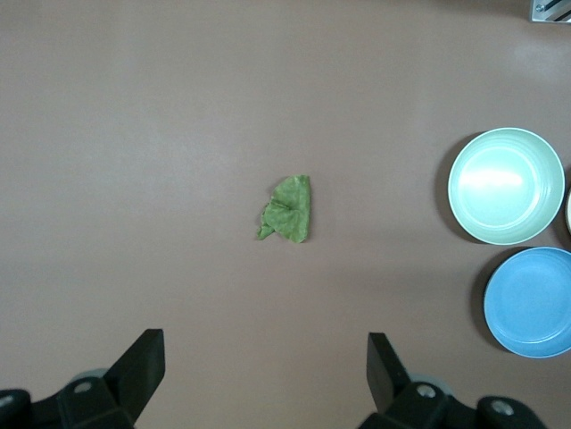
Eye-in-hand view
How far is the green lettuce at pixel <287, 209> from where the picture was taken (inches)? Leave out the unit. 23.1
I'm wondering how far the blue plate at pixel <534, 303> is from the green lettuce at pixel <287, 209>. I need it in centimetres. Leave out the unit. 47.4
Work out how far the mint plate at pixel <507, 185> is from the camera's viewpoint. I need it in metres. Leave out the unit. 0.598
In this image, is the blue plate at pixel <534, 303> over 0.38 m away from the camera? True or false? True
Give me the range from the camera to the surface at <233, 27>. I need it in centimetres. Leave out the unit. 58.8
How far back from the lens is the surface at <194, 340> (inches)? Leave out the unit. 24.5
